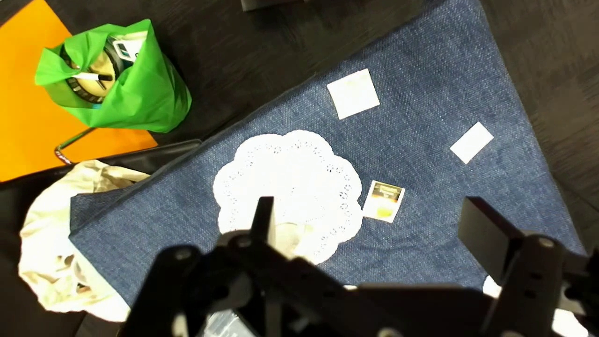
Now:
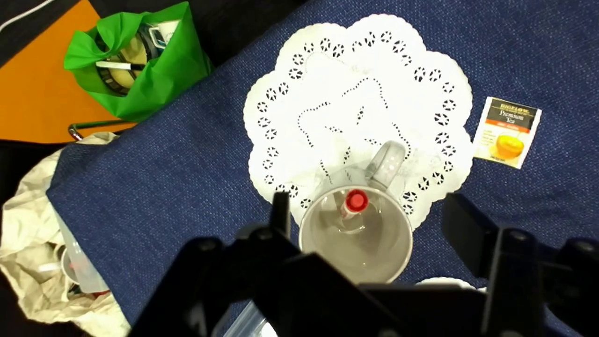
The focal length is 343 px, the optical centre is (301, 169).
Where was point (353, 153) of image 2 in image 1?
[288, 214]
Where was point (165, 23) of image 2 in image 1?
[130, 40]
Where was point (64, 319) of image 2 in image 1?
[77, 309]
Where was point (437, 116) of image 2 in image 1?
[341, 193]
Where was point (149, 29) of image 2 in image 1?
[113, 42]
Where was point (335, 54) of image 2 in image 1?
[275, 152]
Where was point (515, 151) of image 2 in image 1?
[389, 213]
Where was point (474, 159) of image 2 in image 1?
[364, 217]
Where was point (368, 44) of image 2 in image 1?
[297, 147]
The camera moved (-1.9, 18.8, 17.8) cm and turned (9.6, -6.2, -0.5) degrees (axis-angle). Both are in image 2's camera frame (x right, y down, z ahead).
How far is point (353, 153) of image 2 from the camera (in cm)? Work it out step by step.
In image 1: (288, 214)
Lens distortion: small
Corrected for the turn = (288, 214) rotated by (-9.6, 6.2, 0.5) degrees = (325, 275)
Parallax in y = 275 - 153 = 122 px
Pixels from centre = 275 - 169 = 106 px
Depth = (focal length * move down - pixels from centre * move ahead) / parallax = (343 * 18.8 - 106 * 17.8) / 122 = (6448.4 - 1886.8) / 122 = 4561.6 / 122 = 37.4 cm
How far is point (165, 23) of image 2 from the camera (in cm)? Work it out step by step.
In image 1: (130, 40)
Lens distortion: small
Corrected for the turn = (130, 40) rotated by (-9.6, 6.2, 0.5) degrees = (181, 105)
Parallax in y = 105 - 23 = 82 px
Pixels from centre = 105 - 169 = -64 px
Depth = (focal length * move down - pixels from centre * move ahead) / parallax = (343 * 18.8 - (-64) * 17.8) / 82 = (6448.4 - (-1139.2)) / 82 = 7587.6 / 82 = 92.5 cm
